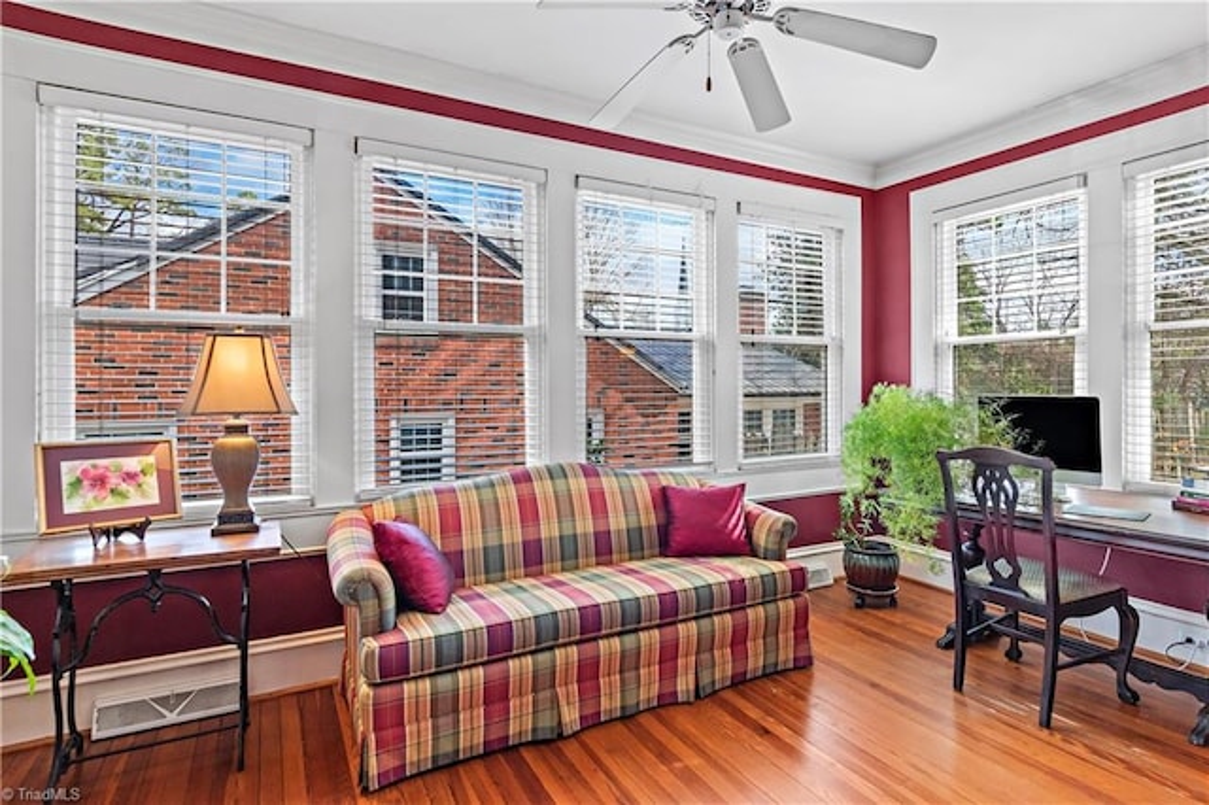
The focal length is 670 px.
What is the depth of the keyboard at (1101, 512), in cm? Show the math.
Edge pixels: (1062, 508), (1150, 516)
Actual size ~ 37.9 cm
Size in pixels = sqrt((1150 - 1062)**2 + (516 - 508)**2) = 88 px
Depth = focal length * actual size / size in pixels = 670 * 37.9 / 88 = 288.6 cm
